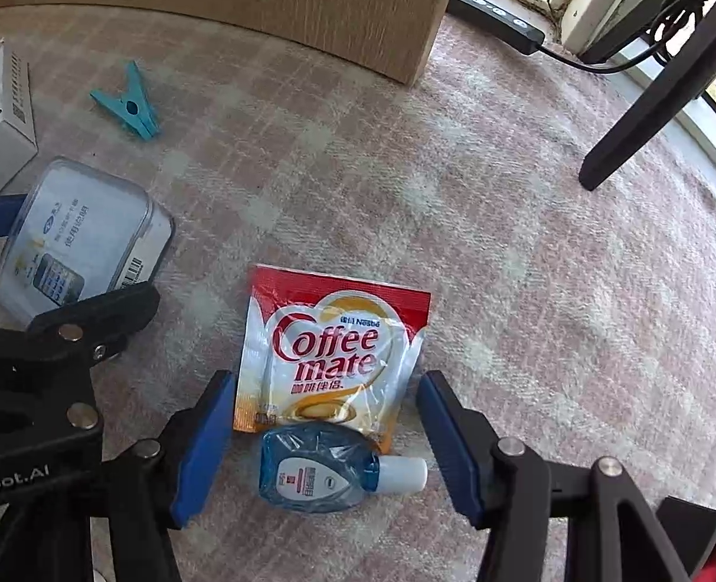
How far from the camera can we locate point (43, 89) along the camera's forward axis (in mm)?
139

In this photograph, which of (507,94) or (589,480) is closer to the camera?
(589,480)

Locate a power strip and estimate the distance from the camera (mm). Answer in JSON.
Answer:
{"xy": [498, 16], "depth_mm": 144}

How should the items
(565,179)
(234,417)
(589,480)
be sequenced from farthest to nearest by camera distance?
(565,179)
(234,417)
(589,480)

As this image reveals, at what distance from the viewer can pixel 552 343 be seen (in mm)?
133

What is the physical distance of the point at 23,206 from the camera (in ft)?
0.33

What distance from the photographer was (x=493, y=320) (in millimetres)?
133

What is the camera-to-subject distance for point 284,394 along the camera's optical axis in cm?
11.5

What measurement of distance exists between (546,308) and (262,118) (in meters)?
0.14

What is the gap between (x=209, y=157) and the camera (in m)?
0.14

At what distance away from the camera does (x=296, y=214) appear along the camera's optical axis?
0.441 feet

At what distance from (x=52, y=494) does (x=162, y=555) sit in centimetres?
3.2

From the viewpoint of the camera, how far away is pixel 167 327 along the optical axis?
0.405 ft

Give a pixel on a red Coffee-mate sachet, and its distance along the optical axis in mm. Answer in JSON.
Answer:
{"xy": [333, 355], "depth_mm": 121}

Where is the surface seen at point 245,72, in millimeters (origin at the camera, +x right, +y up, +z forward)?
(-52, 105, 145)

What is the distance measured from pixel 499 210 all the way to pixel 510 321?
4.5 cm

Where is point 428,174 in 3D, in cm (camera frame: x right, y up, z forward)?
(2.9, 4.7, 14.0)

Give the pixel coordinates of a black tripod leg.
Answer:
(675, 72)

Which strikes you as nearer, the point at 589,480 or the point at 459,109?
the point at 589,480

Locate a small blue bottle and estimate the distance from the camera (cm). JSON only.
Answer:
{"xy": [321, 470], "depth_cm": 10.3}

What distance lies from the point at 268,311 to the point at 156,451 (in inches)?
2.51
